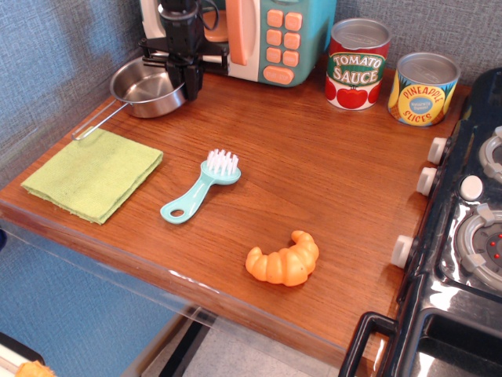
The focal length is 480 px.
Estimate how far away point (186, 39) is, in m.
0.50
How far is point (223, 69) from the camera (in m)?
0.53
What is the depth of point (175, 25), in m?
0.49
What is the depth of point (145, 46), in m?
0.53
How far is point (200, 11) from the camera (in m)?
0.51
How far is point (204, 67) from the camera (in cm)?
53.0
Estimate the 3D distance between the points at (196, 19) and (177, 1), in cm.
3.9
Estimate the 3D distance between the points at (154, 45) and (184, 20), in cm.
6.0
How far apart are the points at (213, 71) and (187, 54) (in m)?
0.04
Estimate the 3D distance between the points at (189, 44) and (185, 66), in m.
0.04
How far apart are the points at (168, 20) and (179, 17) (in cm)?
1.2
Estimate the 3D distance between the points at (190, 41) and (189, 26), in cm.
1.7
